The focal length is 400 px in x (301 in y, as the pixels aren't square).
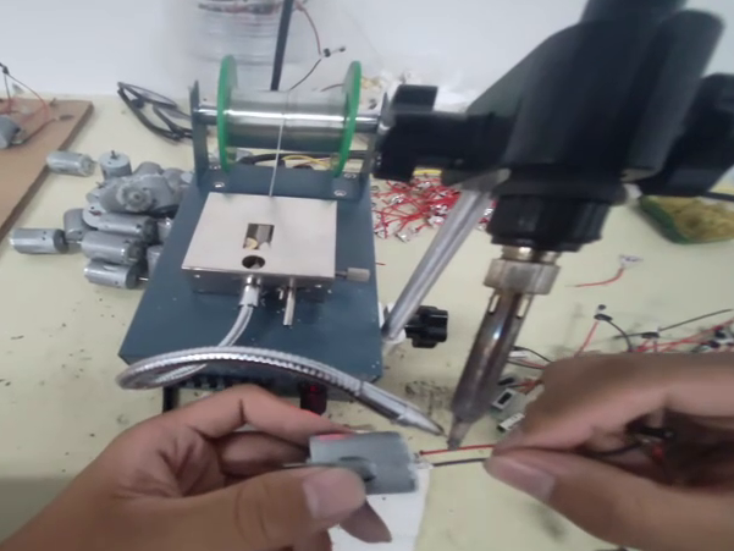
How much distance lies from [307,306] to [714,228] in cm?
34.5

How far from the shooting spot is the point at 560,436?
0.122 metres

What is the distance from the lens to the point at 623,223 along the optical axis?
1.294ft

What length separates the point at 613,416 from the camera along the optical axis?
12.1 cm

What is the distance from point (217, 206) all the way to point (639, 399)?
0.176 meters

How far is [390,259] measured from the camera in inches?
12.43

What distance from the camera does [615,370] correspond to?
12.8cm

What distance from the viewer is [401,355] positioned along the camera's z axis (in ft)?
0.831

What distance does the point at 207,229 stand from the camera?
17.3cm

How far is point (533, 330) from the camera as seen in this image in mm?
292

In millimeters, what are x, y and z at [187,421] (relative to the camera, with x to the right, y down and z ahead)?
(-63, 70, 127)

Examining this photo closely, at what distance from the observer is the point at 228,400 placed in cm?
13.7

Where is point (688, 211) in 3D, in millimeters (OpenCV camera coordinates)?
(231, -60, 381)

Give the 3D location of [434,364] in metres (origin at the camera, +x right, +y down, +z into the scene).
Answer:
(0.039, 0.072, 0.253)
